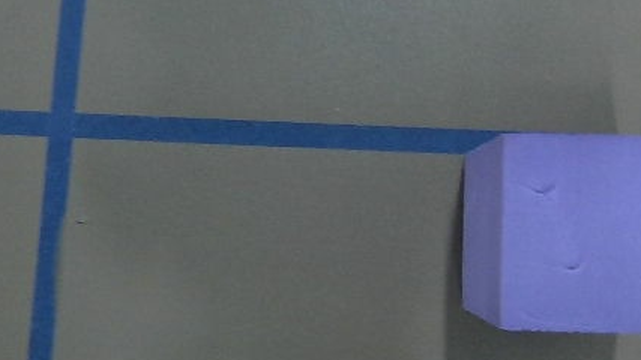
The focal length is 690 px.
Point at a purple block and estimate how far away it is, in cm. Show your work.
Pixel: (584, 225)
Endpoints: (583, 331), (586, 136)
Size in pixels = sqrt((586 - 583)^2 + (331 - 136)^2) = 195 px
Actual size: about 5.9 cm
Distance from the camera = focal length * actual size / size in pixels = 690 * 5.9 / 195 = 20.9 cm
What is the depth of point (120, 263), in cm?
27.2
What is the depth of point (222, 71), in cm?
27.5
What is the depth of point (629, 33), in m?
0.271
